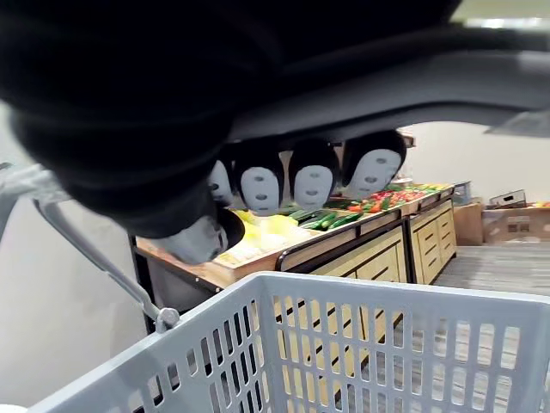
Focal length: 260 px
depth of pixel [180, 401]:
0.20 m.
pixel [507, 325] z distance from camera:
0.18 m.
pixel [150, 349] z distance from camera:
0.19 m.
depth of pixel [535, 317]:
0.17 m.
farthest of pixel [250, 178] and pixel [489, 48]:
Pixel [250, 178].
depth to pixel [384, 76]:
0.06 m.
